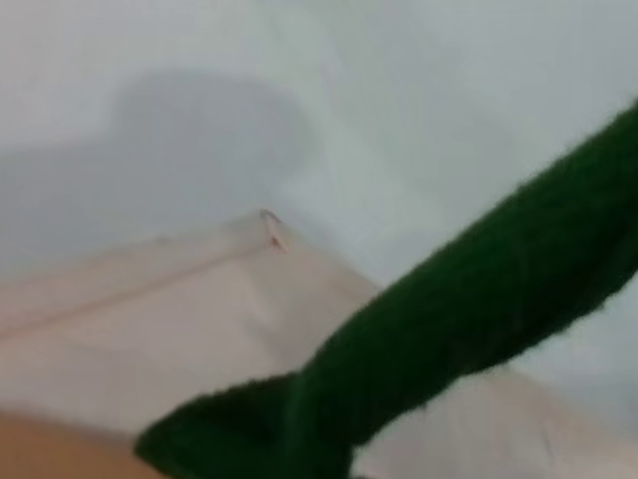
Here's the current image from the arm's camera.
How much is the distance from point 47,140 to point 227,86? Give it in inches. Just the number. 2.9
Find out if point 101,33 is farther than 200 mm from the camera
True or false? true
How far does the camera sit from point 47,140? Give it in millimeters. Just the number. 398
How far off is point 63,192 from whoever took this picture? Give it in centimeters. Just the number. 38.1
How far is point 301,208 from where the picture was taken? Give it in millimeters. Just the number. 399
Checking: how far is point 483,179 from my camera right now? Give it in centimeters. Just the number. 43.6
